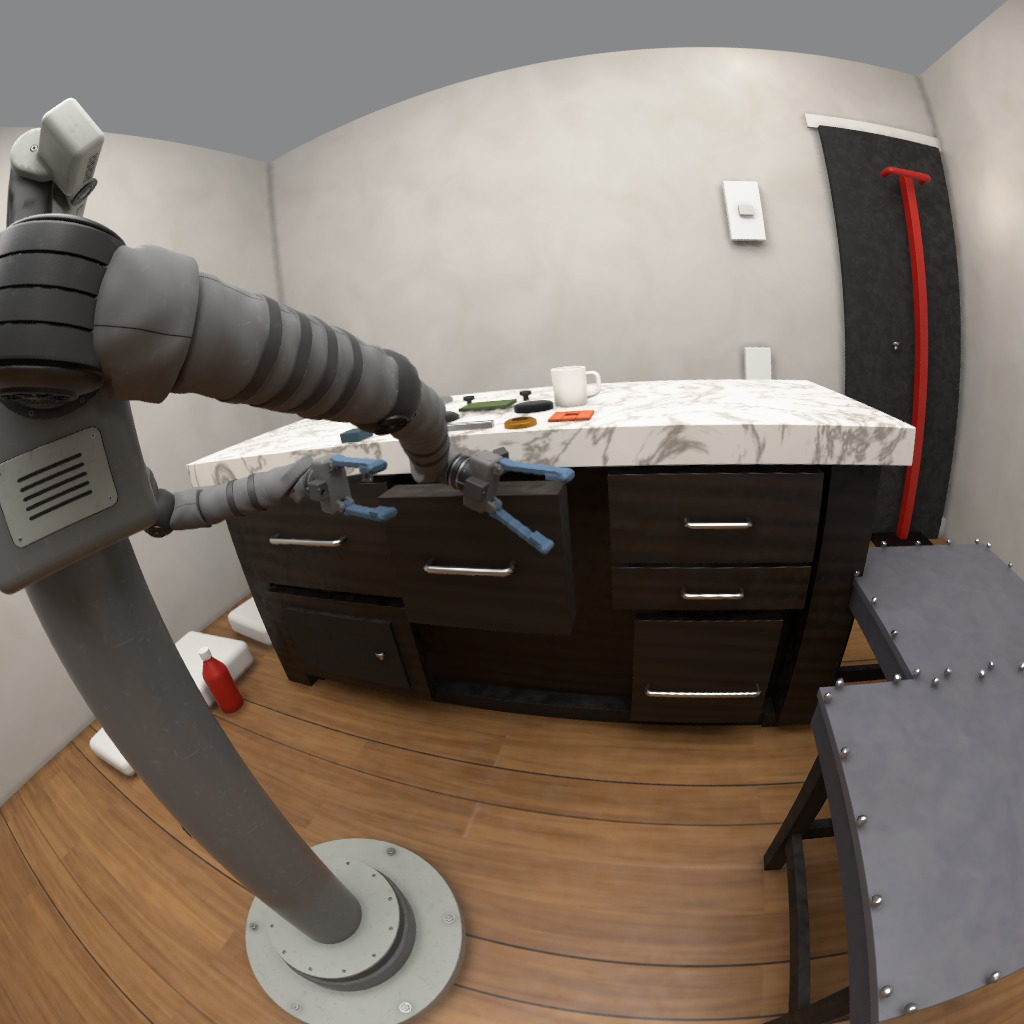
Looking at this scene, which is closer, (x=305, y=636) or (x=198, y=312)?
(x=198, y=312)

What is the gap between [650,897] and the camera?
76.4cm

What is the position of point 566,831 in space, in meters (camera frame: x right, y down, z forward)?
(0.139, 0.813, 0.982)

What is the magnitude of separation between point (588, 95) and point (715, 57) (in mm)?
727

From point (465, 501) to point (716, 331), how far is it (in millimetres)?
1803

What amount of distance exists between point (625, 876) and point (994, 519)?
7.596ft

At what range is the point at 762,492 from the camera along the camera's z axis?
32.65 inches

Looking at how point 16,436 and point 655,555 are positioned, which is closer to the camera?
point 16,436

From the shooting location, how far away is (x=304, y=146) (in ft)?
6.866

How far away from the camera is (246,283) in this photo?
225.0cm

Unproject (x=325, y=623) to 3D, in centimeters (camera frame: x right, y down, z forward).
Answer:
(-57.6, 34.4, 132.6)

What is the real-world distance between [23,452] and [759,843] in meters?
1.444

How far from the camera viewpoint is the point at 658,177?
1754mm

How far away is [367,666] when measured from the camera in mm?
1345

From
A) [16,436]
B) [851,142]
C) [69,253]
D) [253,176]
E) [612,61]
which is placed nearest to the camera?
[69,253]

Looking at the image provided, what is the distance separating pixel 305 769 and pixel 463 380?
6.579 feet

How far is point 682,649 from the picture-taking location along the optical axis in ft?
3.389

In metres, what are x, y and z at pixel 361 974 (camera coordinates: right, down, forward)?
(-0.293, 0.900, 0.545)

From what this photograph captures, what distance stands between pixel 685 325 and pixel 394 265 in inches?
62.75

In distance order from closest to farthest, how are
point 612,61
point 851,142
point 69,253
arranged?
1. point 69,253
2. point 851,142
3. point 612,61

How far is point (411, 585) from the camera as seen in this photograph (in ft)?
3.364

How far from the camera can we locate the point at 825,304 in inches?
68.82

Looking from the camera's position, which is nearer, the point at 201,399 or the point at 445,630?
the point at 445,630
